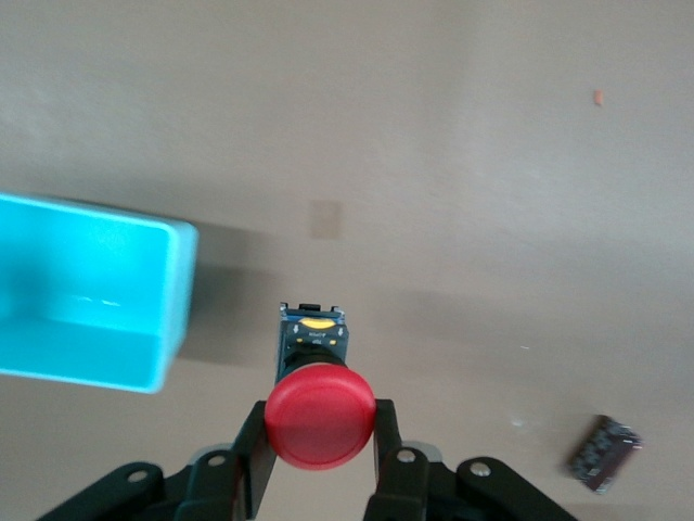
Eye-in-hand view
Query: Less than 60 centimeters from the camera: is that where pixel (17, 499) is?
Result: Yep
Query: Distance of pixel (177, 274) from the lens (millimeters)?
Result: Approximately 266 millimeters
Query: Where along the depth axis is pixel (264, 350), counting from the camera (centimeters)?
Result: Approximately 33.7 centimeters
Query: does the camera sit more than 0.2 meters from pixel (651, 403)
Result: Yep
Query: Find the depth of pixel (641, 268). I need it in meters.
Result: Approximately 0.350 meters
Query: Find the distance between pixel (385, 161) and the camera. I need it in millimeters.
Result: Approximately 316 millimeters
